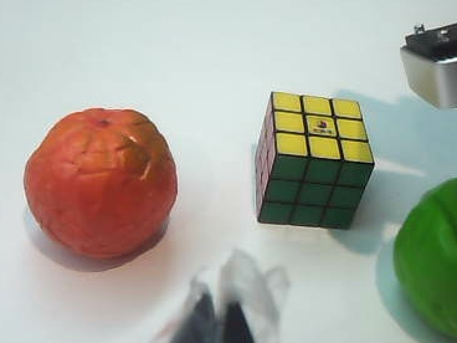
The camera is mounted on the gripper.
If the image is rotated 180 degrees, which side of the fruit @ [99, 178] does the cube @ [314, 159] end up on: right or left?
Left.
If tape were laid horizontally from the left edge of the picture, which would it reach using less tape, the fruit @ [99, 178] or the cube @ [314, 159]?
The fruit.
